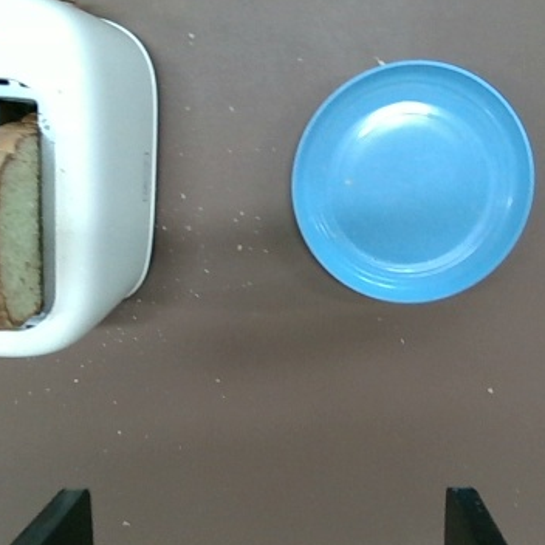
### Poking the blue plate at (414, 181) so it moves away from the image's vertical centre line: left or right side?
left

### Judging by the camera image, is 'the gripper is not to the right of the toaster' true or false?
false

